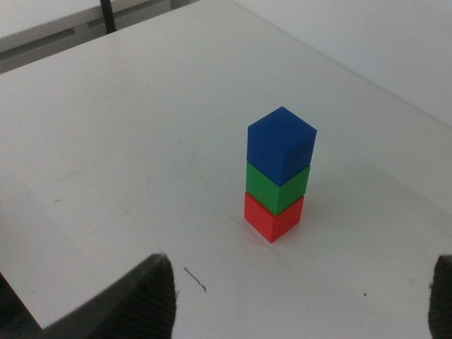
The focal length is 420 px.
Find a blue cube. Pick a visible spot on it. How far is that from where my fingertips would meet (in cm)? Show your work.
Where the fingertips would meet: pixel (302, 286), depth ≈ 11.9 cm
Blue cube: pixel (281, 139), depth ≈ 41.4 cm
Ahead = object depth - fingertip depth = 41.4 - 11.9 = 29.5 cm
Right of the fingertips ≈ -0.3 cm
Down from the fingertips ≈ -6.3 cm
Distance = √(ahead² + right² + down²) = √(29.5² + (-0.3)² + (-6.3)²) = 30.2 cm
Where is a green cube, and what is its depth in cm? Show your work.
Position in the image: (275, 196)
Edges: (245, 188), (305, 190)
Span in pixels = √((305 - 245)² + (190 - 188)²) = 60 px
True span ≈ 6.7 cm
Depth = focal length · true span / span in pixels = 420 · 6.7 / 60 = 46.9 cm
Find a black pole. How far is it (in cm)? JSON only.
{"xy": [109, 17], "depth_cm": 85.4}
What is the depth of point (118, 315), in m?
0.083
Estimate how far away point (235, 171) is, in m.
0.577
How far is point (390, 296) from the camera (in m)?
0.473
